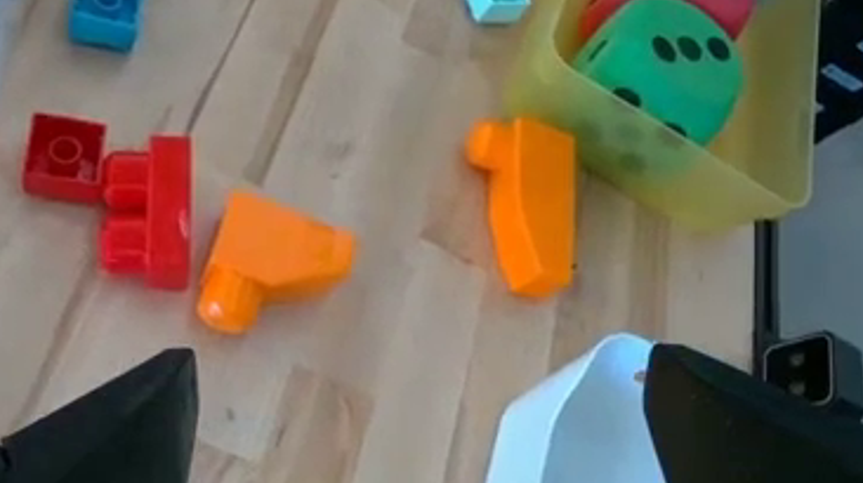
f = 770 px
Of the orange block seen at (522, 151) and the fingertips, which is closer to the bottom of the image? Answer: The fingertips.
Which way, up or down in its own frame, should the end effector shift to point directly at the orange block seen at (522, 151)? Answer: Down.
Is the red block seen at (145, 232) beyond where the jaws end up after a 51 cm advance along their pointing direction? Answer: No.
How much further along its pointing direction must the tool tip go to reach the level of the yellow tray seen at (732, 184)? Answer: 33.1 cm.
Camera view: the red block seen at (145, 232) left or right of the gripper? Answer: Left.
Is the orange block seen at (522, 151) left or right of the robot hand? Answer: Right.
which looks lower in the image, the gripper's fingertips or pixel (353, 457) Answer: Pixel (353, 457).
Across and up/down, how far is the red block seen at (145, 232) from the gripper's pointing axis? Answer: Left by 10.3 cm / down by 5.3 cm.
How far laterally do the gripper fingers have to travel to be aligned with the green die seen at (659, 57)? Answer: Right by 15.4 cm.
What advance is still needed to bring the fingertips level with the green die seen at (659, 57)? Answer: 33.2 cm.
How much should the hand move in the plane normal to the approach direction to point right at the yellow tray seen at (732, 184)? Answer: Right by 20.5 cm / down by 6.4 cm.
